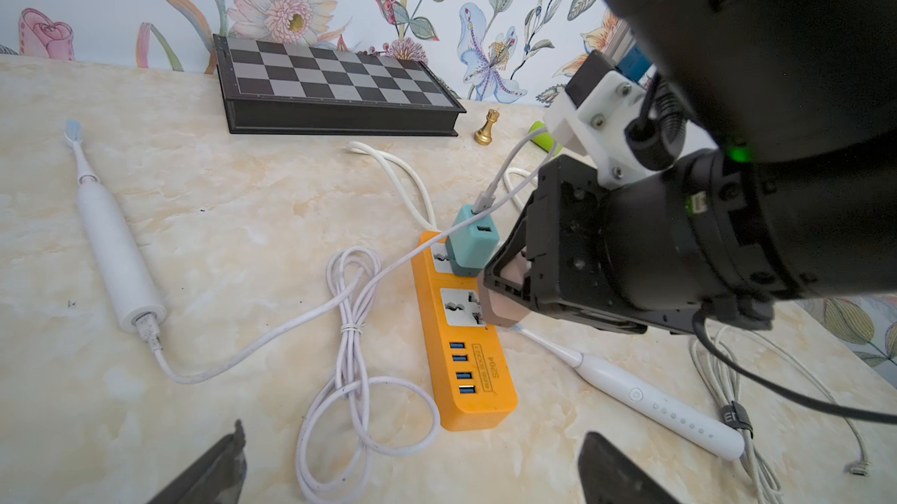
If you pan a magnifier upward starting at the photo's bottom edge, which of the plug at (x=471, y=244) or the orange power strip does it pass over first?
the orange power strip
If I nudge the orange power strip horizontally to decrease its separation from the gripper, does it move left or right?
left
If the gripper must move toward the orange power strip, should it shift right or left in this view?
right
